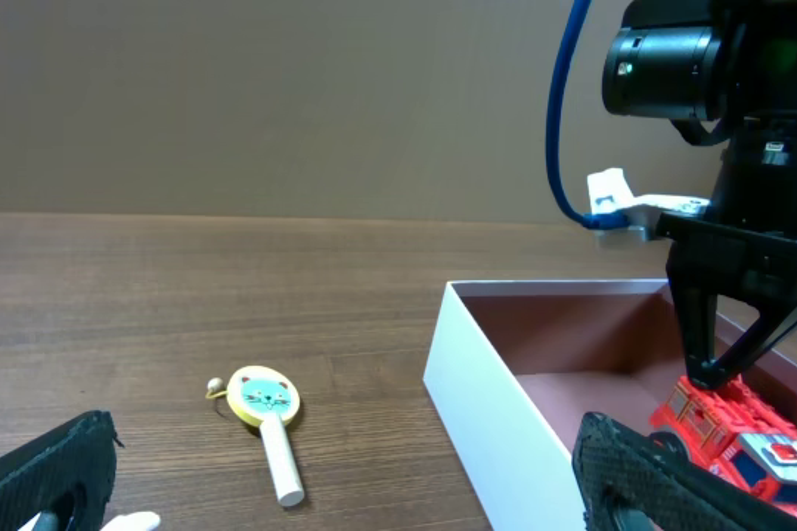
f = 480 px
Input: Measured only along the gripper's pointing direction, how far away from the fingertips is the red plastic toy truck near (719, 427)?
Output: Counting only the direction the gripper points, the red plastic toy truck near (719, 427) is ahead of the jaw tips by 5.5 inches.
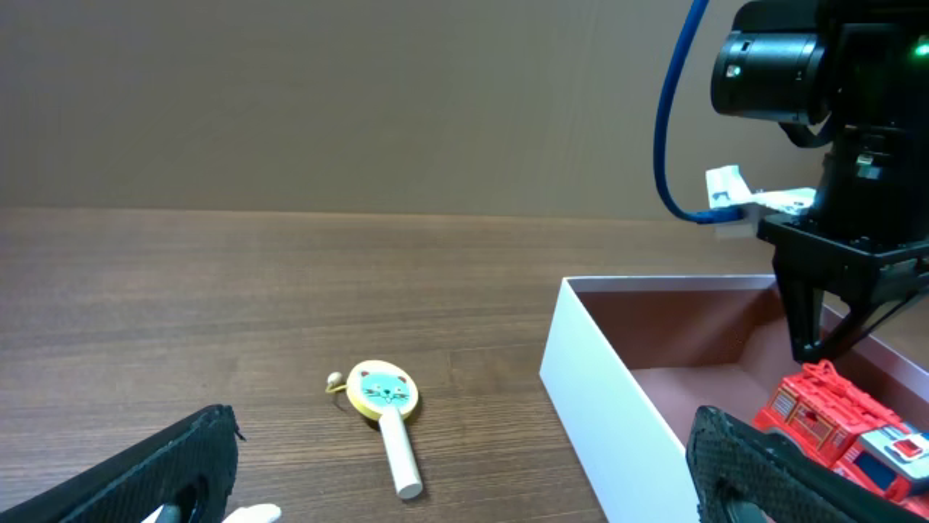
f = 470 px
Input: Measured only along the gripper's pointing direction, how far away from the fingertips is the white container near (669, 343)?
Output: Counting only the direction the gripper points, the white container near (669, 343) is ahead of the jaw tips by 9.5 inches.
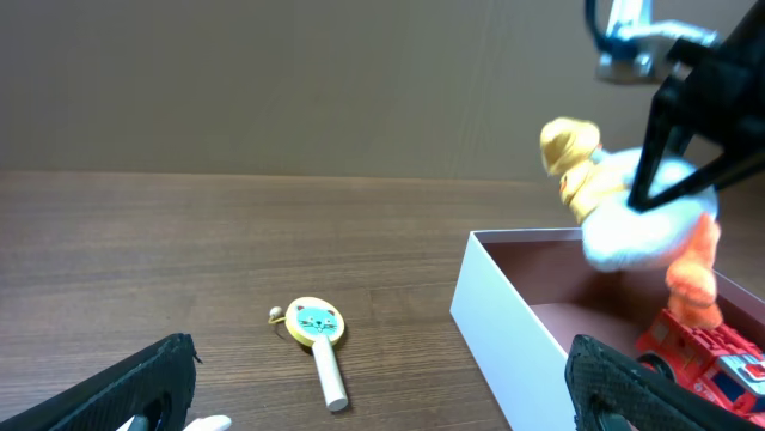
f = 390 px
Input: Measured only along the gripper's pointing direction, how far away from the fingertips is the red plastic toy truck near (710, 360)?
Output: Counting only the direction the gripper points, the red plastic toy truck near (710, 360) is ahead of the jaw tips by 4.9 inches.
